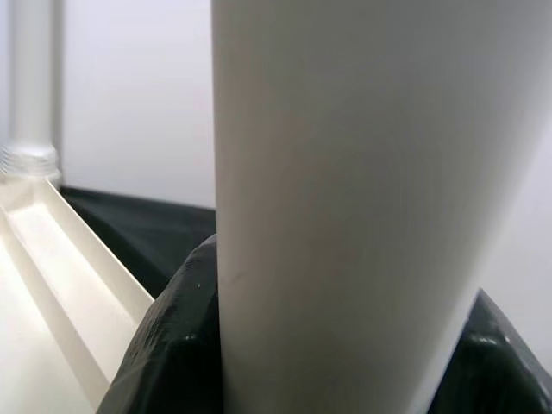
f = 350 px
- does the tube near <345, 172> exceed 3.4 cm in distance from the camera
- Yes.
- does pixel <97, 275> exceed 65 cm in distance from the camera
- No.
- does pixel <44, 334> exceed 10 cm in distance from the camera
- Yes.
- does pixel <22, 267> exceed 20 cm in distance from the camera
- Yes.
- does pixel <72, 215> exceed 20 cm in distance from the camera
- Yes.
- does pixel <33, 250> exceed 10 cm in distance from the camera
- Yes.
